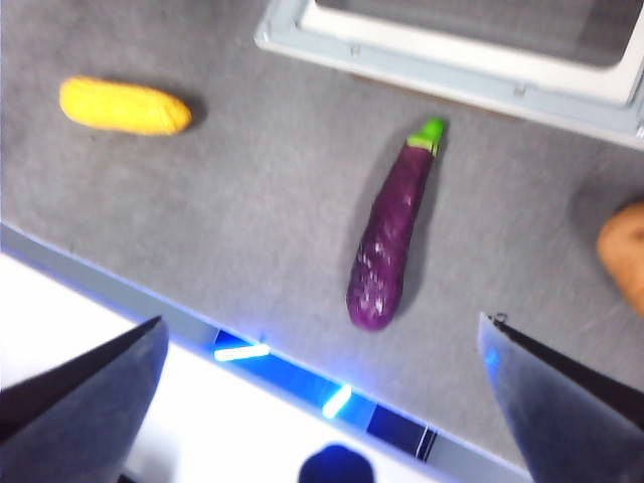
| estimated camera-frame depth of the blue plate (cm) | Not in frame. |
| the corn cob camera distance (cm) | 39.6 |
